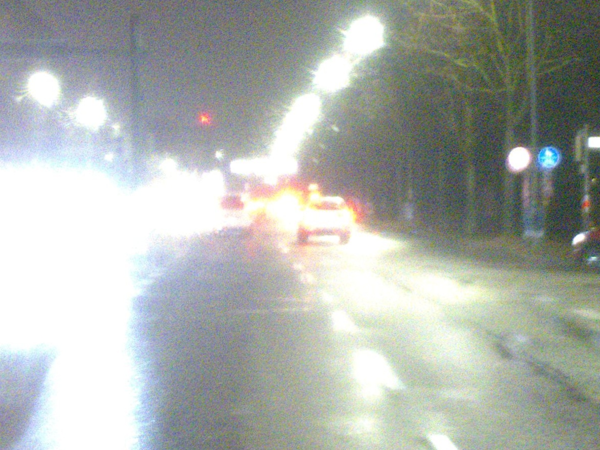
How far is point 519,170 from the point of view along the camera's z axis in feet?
174

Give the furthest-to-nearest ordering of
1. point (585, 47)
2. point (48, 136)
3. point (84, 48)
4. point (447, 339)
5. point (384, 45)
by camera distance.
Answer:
point (384, 45) → point (585, 47) → point (84, 48) → point (48, 136) → point (447, 339)

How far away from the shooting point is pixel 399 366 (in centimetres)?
1607

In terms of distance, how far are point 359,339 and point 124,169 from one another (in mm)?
23551

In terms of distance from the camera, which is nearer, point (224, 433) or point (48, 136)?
point (224, 433)

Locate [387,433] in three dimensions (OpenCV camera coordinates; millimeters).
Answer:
(592, 1397, 11806)

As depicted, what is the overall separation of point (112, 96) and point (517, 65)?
64.7 ft

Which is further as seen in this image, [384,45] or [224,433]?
[384,45]

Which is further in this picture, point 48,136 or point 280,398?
point 48,136

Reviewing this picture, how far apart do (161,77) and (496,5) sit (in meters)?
18.8

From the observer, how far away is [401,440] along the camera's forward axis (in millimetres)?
11536

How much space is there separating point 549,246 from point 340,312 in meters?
28.1

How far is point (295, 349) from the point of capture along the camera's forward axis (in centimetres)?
1833

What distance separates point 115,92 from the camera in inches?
1653

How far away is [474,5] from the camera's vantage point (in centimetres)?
5839

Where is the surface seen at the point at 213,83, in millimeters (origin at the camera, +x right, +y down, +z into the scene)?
(-2086, -3395, 42242)

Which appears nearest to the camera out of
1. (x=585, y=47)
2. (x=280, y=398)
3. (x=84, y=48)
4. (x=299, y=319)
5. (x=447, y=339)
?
(x=280, y=398)

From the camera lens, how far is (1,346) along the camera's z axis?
52.0ft

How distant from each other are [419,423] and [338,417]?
0.60m

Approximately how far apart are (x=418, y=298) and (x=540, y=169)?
87.4 feet

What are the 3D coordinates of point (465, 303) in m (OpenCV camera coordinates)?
(2.36, 1.11, 25.01)

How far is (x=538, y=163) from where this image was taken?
2083 inches

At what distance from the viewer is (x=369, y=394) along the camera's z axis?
45.8 feet
